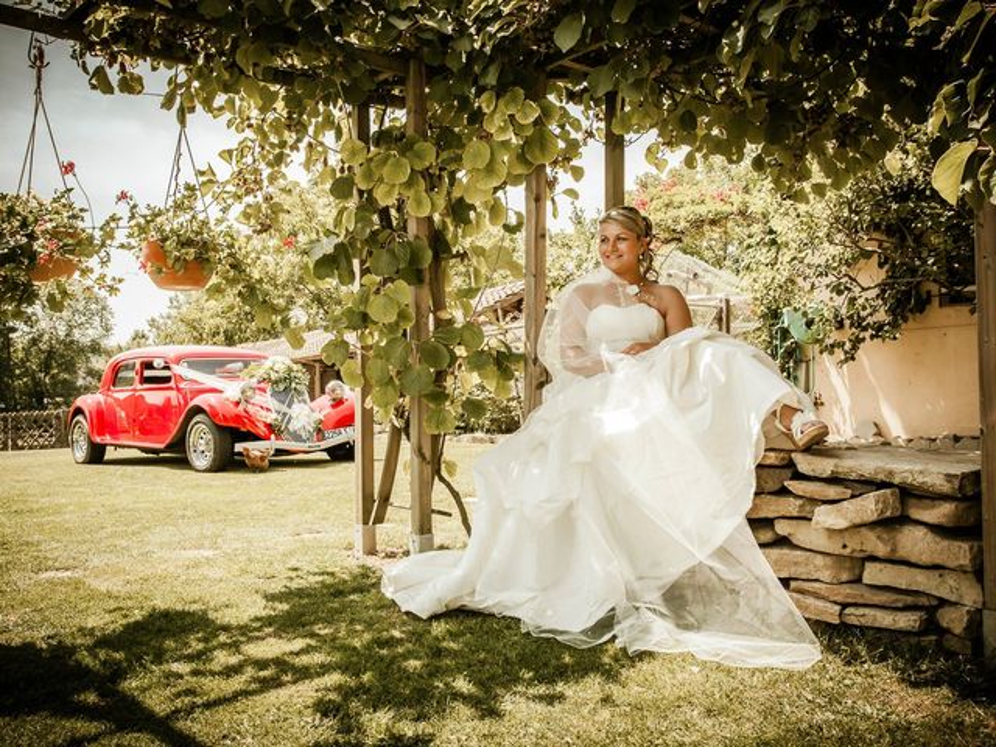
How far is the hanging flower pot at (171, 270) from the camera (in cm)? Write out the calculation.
Edge pixels: (141, 256), (207, 284)
Real size ≈ 38.9 cm
Apparent size = sqrt((207 - 141)^2 + (284 - 256)^2) = 72 px
Focal length ≈ 720 px
Depth = focal length * real size / apparent size = 720 * 38.9 / 72 = 389.0 cm
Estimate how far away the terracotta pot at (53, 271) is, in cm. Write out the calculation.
Edge pixels: (30, 273), (77, 265)
Real size ≈ 21.2 cm
Apparent size = sqrt((77 - 30)^2 + (273 - 265)^2) = 48 px
Depth = focal length * real size / apparent size = 720 * 21.2 / 48 = 318.0 cm
